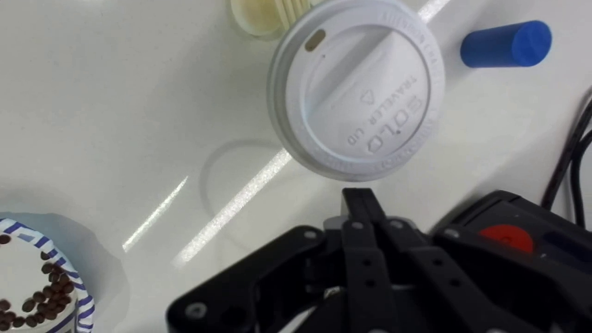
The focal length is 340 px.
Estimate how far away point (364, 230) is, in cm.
12.5
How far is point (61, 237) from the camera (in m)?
0.28
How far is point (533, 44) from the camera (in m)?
0.23
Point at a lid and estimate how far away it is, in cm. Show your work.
Location: (356, 80)
Endpoints: (268, 90), (443, 90)
Apparent size = 443 − 268 = 175 px
True size ≈ 8.0 cm
Depth = focal length × true size ÷ apparent size = 340 × 8.0 ÷ 175 = 15.5 cm
